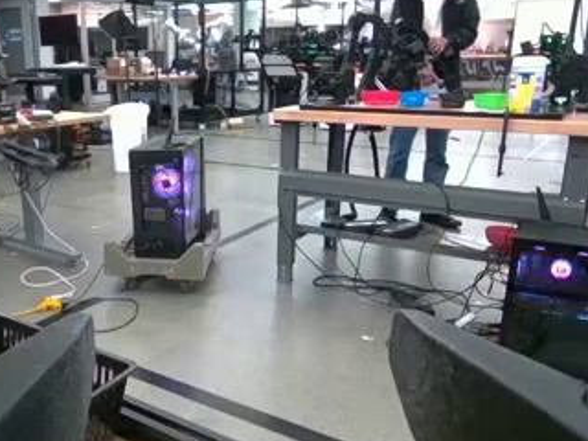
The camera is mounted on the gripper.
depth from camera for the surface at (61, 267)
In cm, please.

Depth: 258.7 centimeters.

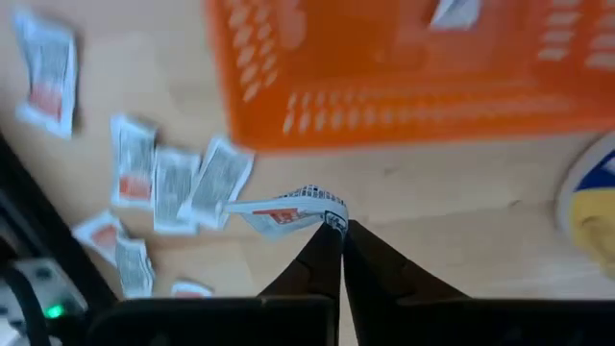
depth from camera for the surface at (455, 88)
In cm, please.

Depth: 15.3 centimeters.

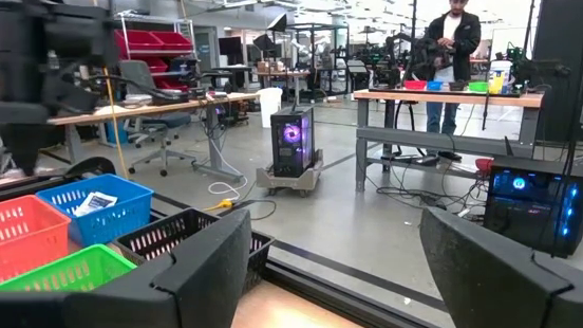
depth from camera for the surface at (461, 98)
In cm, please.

Depth: 164.7 centimeters.

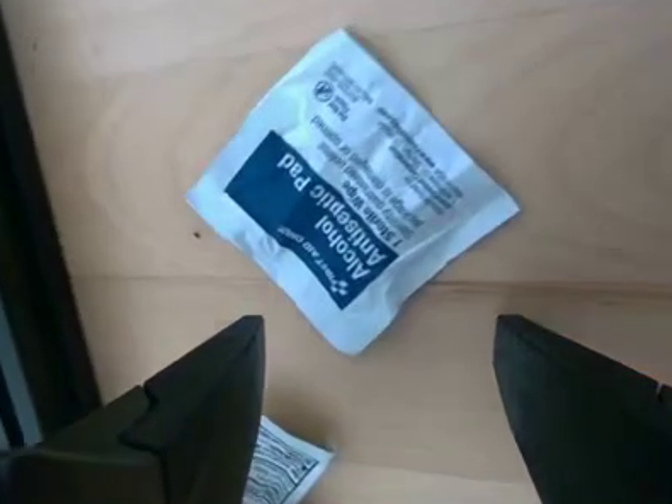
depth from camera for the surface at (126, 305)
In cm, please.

Depth: 13.3 centimeters.

